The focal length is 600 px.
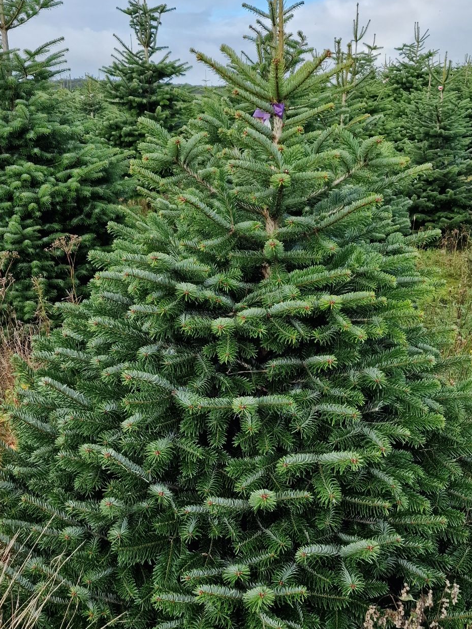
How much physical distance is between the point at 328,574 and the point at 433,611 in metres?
0.53

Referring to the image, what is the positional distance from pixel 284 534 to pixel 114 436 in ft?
2.26

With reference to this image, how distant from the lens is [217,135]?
3.48 m

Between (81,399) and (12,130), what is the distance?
3.90 m

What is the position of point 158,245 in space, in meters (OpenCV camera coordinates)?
(-0.31, -0.27, 2.37)

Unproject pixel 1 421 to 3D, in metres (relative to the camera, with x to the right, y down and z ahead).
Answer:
(-1.58, 0.73, 3.99)

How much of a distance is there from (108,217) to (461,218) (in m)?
5.50

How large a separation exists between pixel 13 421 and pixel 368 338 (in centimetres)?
153

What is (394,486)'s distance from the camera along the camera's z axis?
1.94 meters

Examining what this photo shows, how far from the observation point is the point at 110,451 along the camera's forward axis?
6.53 ft

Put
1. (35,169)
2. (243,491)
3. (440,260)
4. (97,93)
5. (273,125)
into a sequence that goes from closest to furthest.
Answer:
(243,491)
(273,125)
(35,169)
(440,260)
(97,93)

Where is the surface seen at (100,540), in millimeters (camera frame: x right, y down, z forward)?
(-501, 836, 2174)

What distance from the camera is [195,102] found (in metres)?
4.25

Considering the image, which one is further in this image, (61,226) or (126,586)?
(61,226)

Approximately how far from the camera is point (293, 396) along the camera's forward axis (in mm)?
2021

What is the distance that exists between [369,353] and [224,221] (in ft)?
2.31

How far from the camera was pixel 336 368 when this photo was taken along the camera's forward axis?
2109mm

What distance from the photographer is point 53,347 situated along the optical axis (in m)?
2.66

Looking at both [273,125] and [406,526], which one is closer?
[406,526]

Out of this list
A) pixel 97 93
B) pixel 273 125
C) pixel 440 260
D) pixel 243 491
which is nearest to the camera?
pixel 243 491

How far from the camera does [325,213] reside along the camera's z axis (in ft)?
7.35

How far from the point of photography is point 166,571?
196 cm

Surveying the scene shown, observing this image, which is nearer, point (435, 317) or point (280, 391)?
point (280, 391)
